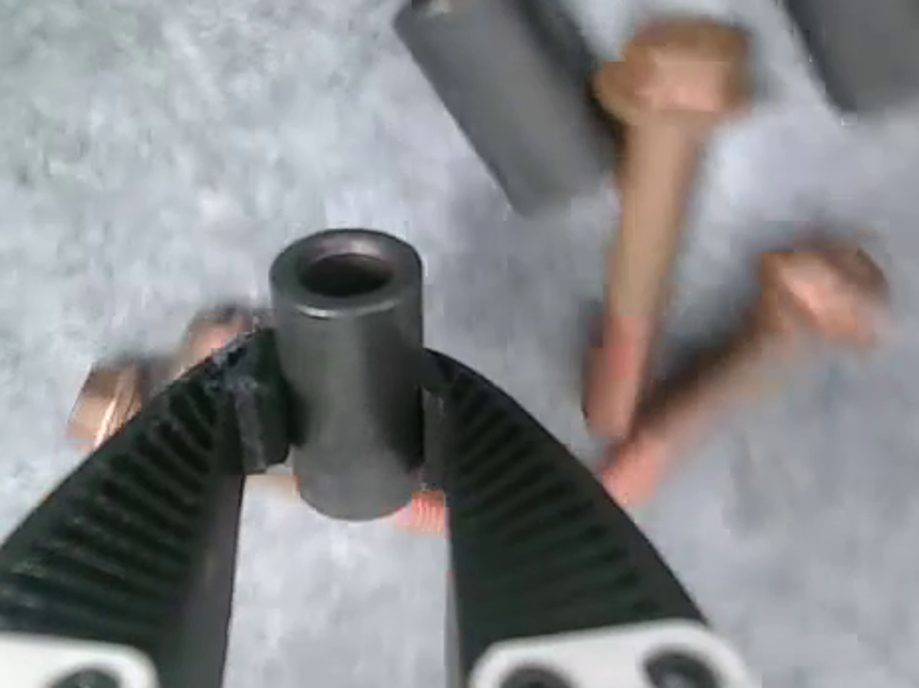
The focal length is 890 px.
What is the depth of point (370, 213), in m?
0.147
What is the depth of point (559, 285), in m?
0.150
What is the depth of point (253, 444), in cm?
11.9
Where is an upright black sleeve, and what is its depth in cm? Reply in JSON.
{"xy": [347, 321], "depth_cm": 10.9}
